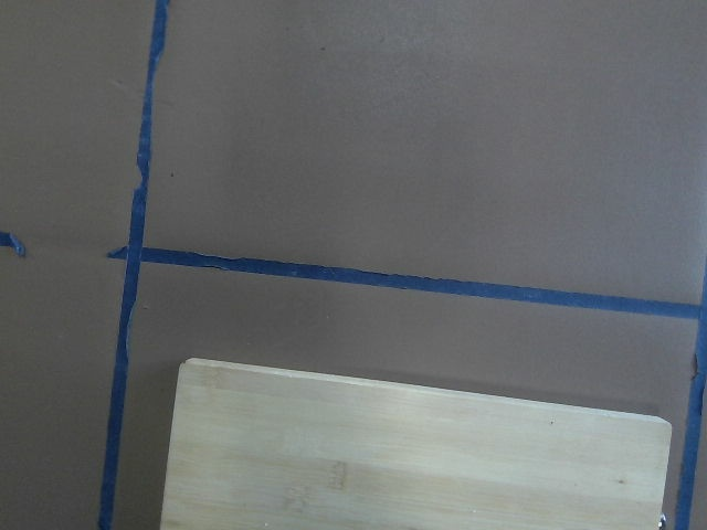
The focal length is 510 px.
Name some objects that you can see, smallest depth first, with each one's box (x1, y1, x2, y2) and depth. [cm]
light wooden board: [161, 359, 671, 530], 34.8 cm
blue tape strip: [143, 247, 699, 319], 36.6 cm
blue tape strip: [98, 0, 169, 530], 36.6 cm
blue tape strip: [0, 232, 25, 257], 36.8 cm

